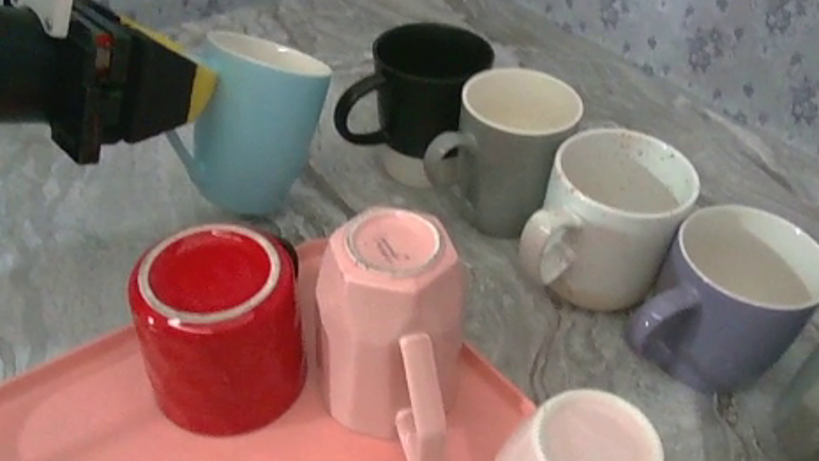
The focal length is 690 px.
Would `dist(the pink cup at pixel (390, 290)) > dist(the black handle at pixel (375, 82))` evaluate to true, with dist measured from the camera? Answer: No
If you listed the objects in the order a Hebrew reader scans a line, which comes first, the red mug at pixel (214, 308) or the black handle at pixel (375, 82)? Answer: The black handle
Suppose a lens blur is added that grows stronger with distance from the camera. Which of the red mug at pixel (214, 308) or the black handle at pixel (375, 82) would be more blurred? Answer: The black handle
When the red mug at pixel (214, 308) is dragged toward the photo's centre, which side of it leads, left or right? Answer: Right
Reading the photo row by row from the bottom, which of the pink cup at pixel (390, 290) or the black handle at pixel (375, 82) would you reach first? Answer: The pink cup
